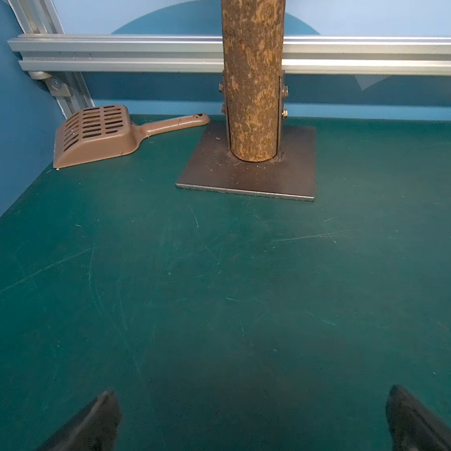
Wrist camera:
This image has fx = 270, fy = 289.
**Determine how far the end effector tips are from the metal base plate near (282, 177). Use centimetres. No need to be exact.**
21 cm

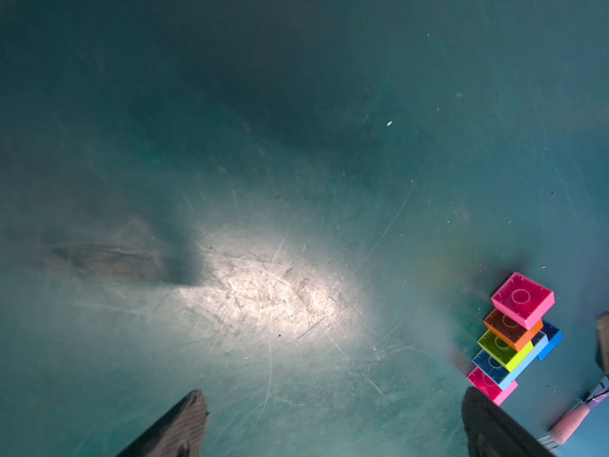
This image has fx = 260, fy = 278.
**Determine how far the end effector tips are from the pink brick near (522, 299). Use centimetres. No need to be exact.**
20 cm

